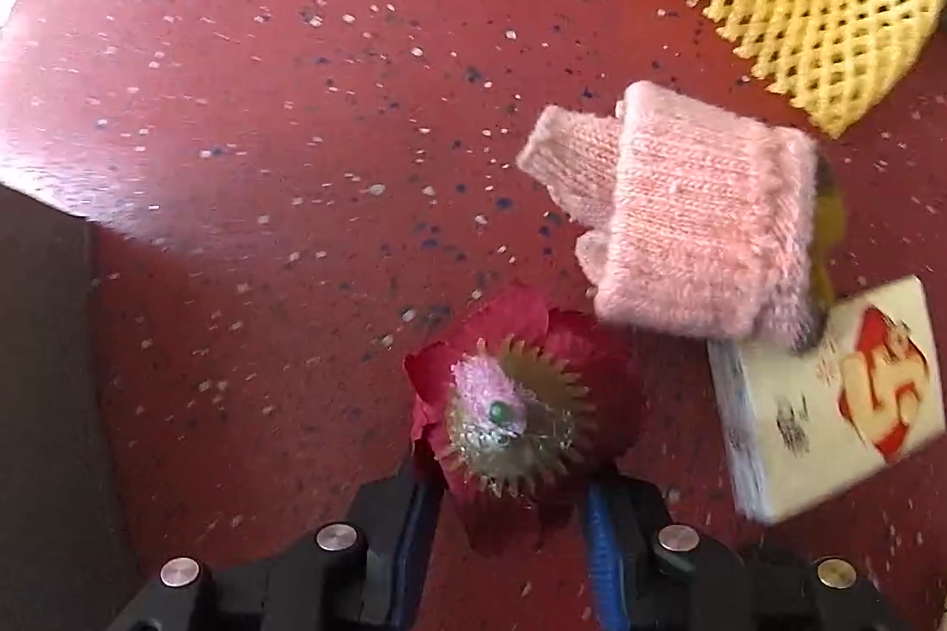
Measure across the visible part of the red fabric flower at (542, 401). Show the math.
Real size ≈ 4.0 cm
Endpoints: (437, 462), (629, 353)
Apparent size = √((629 − 437)² + (462 − 353)²) = 221 px
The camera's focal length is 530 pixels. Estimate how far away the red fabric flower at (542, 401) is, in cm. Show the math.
Distance = focal length × real size / apparent size = 530 × 4.0 / 221 = 9.6 cm
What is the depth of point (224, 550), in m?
0.132
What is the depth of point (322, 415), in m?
0.139
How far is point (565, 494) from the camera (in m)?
0.090
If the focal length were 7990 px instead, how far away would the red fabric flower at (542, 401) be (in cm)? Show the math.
Distance = focal length × real size / apparent size = 7990 × 4.0 / 221 = 144.6 cm
